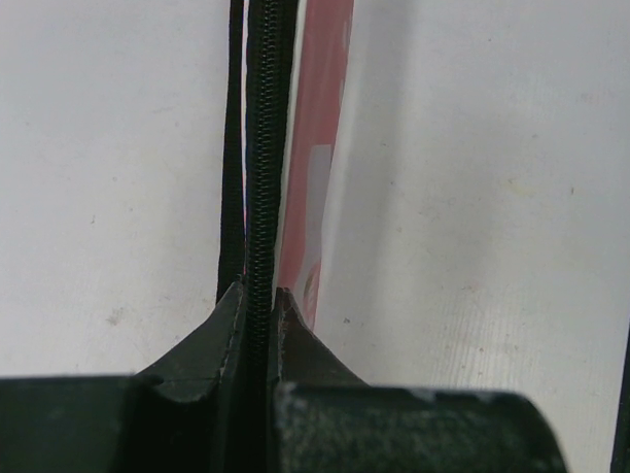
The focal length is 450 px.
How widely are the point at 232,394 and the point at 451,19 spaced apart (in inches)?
18.04

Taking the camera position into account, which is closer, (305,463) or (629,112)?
(305,463)

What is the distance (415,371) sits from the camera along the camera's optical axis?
387 mm

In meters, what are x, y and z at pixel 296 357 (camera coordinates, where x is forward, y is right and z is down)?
(0.086, -0.004, 0.023)

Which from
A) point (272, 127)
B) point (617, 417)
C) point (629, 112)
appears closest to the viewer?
point (272, 127)

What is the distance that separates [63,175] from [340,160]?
293 mm

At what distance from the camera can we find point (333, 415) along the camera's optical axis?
32 millimetres

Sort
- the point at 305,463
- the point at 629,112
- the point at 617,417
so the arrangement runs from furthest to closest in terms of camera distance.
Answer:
1. the point at 629,112
2. the point at 617,417
3. the point at 305,463

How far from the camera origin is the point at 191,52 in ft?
1.525

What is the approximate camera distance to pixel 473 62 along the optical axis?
43.2 cm

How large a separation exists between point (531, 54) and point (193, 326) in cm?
40.4

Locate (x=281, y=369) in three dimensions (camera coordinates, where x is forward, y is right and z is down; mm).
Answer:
(79, -6, 24)

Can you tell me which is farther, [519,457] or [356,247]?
[356,247]

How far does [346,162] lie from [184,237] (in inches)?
6.78

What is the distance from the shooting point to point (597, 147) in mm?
407

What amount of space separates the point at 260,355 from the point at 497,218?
13.52 inches

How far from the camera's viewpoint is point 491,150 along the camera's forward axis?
41.5 centimetres

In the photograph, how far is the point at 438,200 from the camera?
1.352 ft

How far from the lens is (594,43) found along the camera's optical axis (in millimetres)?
424

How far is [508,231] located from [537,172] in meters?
0.059

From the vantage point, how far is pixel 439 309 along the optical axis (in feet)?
1.295

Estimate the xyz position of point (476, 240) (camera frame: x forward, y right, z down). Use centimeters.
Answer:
(40.2, 14.0, 0.4)

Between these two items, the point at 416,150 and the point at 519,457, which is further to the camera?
the point at 416,150
